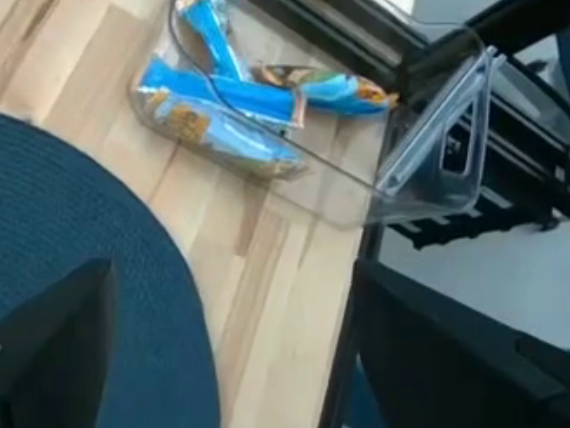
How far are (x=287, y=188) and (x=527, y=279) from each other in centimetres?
180.6

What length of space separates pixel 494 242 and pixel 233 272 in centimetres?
175.7

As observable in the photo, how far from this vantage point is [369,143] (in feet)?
1.731

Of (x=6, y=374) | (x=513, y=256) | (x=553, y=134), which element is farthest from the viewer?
(x=513, y=256)

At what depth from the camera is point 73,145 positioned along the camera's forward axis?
371 millimetres

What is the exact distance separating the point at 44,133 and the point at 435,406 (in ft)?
1.116

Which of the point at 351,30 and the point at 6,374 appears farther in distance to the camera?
the point at 351,30

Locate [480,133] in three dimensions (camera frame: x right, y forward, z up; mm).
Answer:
(145, 456, 62)

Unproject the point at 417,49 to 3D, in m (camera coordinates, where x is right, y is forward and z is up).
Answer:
(0.120, 0.543, 0.153)

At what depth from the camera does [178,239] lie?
40.1 cm

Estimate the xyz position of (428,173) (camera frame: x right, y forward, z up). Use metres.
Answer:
(0.111, 0.474, 0.033)

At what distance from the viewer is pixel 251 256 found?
0.433 m

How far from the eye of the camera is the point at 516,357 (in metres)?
0.074

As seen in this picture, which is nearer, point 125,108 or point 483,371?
point 483,371

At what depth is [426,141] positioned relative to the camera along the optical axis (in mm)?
497

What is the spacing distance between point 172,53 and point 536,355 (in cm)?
40.3

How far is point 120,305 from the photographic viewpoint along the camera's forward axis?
36.3 centimetres

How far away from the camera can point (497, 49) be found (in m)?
0.488

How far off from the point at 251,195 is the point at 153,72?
12.2 centimetres

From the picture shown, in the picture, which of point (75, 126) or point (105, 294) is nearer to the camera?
point (105, 294)

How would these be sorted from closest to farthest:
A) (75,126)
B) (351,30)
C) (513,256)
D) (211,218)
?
(75,126) < (211,218) < (351,30) < (513,256)

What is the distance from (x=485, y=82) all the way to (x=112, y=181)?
0.306 meters

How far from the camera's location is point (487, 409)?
0.238 feet
